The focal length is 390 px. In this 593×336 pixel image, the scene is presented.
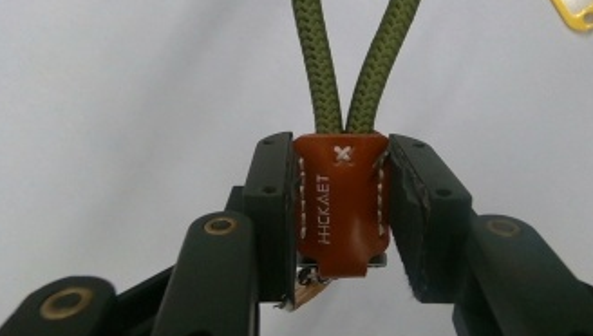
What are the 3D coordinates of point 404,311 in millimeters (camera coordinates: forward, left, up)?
(204, -57, -76)

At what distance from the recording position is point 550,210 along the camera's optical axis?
21.0 centimetres

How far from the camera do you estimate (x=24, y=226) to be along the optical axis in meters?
0.213

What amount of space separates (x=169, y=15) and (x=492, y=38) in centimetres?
18.7

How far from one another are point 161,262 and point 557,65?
0.817 ft

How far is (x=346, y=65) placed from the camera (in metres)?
0.222

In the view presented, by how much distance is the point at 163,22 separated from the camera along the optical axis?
227 millimetres

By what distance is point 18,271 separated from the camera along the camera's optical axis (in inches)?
8.25

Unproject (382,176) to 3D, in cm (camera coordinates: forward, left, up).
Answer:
(9.5, -2.1, -0.2)

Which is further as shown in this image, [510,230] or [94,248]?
[94,248]

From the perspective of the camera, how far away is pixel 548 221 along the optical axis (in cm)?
20.9

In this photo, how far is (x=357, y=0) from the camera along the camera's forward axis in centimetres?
22.8

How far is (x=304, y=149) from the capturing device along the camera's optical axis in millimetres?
94

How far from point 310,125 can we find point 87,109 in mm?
123

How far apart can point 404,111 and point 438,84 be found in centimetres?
2.6

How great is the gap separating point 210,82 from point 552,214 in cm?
20.4

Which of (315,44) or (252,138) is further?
(252,138)

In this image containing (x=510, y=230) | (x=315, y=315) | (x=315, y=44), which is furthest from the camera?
(x=315, y=315)

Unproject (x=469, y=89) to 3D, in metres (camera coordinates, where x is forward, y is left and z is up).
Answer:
(0.220, -0.099, 0.045)

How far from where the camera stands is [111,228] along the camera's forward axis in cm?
21.2

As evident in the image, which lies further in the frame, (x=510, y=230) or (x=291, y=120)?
(x=291, y=120)

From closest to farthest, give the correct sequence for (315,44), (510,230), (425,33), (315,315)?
(510,230), (315,44), (315,315), (425,33)

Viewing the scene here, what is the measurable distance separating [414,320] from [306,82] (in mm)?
142
